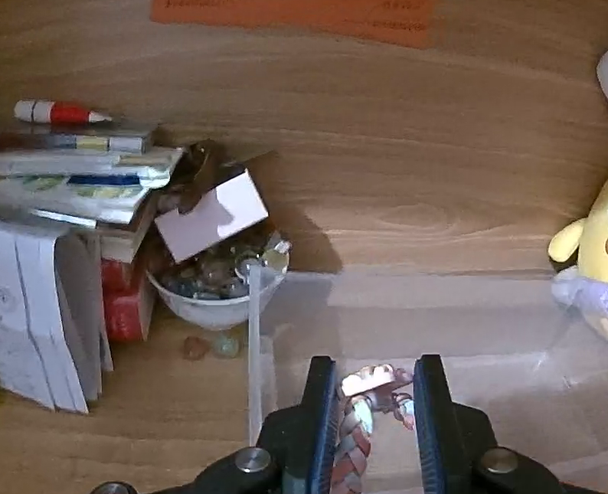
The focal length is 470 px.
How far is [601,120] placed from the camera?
0.373 metres

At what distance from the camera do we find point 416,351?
342 millimetres

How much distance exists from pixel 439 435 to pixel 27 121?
359mm

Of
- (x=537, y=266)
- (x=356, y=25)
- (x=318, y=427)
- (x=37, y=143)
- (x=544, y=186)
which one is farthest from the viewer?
(x=537, y=266)

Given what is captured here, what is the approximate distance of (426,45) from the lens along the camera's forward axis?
33.0 centimetres

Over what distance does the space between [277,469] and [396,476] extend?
0.212 m

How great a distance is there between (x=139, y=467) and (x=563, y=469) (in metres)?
0.234

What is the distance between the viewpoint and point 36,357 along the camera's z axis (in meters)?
0.243

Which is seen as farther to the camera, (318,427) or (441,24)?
(441,24)

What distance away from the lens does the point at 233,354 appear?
33.1 cm

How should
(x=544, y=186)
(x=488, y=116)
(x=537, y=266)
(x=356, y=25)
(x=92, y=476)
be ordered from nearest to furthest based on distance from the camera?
(x=92, y=476) < (x=356, y=25) < (x=488, y=116) < (x=544, y=186) < (x=537, y=266)

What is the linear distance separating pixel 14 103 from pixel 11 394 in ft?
0.712

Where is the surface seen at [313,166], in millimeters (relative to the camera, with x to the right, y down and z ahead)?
(7, -65, 377)

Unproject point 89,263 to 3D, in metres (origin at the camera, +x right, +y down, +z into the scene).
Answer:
(-0.129, 0.009, 0.260)

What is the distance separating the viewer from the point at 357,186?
0.390 m

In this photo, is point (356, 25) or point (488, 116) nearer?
point (356, 25)

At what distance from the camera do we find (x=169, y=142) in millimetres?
351

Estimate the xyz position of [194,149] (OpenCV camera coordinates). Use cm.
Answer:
(-7.9, -6.8, 32.4)

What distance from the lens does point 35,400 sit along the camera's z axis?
0.880ft

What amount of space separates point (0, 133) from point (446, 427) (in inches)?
15.12

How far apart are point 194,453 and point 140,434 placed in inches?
1.46

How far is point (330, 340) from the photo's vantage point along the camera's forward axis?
0.328 meters

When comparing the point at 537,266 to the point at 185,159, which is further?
the point at 537,266
